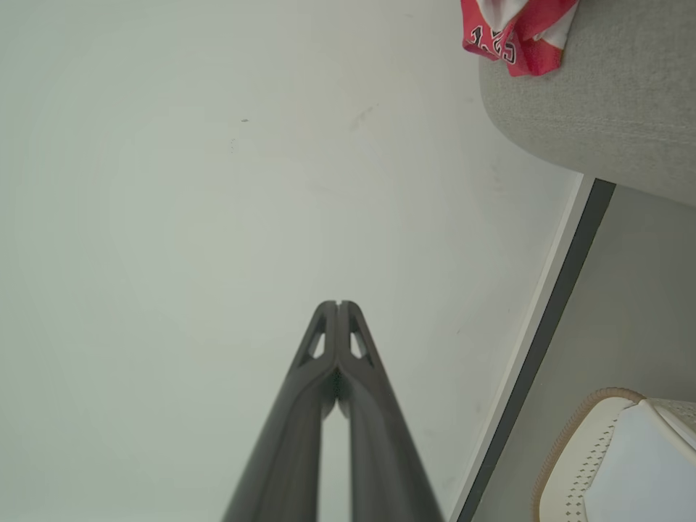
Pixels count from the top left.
depth from camera for the clothing located at (518,30)
(Unit: meters) Just the number.
0.237

How far back from the lens is pixel (473,81) in meters? Just the number.
0.528

Pixel (184,293) and pixel (160,69): which is further from the camera?
pixel (184,293)

depth of pixel (639,364)
(Unit: meters) Just the number.
0.520

Check which of pixel (61,147) and pixel (465,272) is farther from the camera.
pixel (465,272)

Camera distance of pixel (212,285) in meters? Just the number.
0.601

